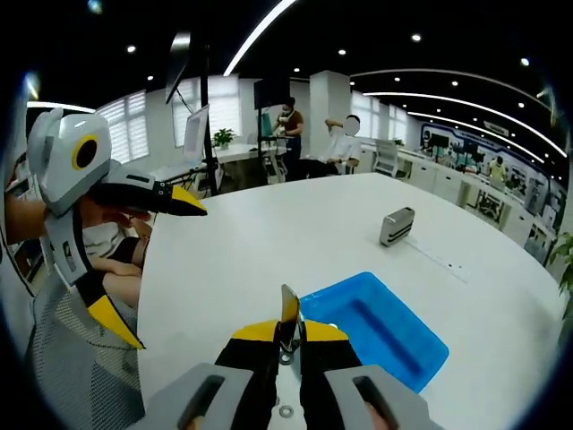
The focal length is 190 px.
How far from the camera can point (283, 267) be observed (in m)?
0.332

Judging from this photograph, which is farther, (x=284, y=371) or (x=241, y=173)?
(x=241, y=173)

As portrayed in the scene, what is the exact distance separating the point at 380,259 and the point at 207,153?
0.800 metres

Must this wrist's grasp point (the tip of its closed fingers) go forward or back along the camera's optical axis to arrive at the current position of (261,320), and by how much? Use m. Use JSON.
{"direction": "forward", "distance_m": 0.109}

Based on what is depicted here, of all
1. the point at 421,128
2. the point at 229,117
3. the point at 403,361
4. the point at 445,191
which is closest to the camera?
the point at 403,361

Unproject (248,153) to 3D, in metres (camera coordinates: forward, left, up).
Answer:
(1.942, 0.449, 0.813)

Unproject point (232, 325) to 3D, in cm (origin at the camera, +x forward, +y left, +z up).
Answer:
(22.4, 7.7, -13.3)

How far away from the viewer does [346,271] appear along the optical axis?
12.51 inches

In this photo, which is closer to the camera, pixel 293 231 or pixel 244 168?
pixel 293 231

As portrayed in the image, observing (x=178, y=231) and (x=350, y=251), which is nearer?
(x=350, y=251)

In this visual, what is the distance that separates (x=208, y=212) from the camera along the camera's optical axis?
0.540 metres

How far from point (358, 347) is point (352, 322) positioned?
3.8 centimetres

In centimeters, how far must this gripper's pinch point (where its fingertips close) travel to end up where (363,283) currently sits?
15.1

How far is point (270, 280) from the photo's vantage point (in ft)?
0.992

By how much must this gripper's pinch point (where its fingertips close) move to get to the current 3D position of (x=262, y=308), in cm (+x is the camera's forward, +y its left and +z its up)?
(12.7, 4.2, -5.5)

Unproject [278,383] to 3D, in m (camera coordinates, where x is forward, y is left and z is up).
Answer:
(0.155, 0.011, -0.172)

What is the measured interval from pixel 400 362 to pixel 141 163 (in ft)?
16.456

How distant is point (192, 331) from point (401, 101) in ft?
21.874

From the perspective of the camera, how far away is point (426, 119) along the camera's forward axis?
4.653 m

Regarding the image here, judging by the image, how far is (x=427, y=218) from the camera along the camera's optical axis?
20.03 inches

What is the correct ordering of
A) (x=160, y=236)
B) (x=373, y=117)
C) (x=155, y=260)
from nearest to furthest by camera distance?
(x=155, y=260), (x=160, y=236), (x=373, y=117)

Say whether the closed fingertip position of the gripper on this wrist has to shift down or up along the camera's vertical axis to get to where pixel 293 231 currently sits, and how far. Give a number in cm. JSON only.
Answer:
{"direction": "up", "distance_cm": 5.2}

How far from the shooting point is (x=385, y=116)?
4566 millimetres

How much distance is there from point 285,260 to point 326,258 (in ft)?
0.257

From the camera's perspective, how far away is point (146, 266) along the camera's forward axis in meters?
0.315

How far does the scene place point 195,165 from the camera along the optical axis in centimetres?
64.8

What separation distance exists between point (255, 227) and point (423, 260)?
39.8cm
